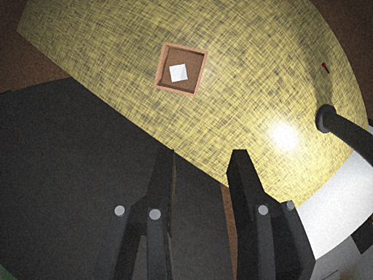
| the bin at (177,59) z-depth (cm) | 30.9 |
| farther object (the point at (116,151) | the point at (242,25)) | point at (116,151) |
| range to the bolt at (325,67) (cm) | 26.7 |
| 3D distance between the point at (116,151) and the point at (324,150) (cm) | 89.3 |
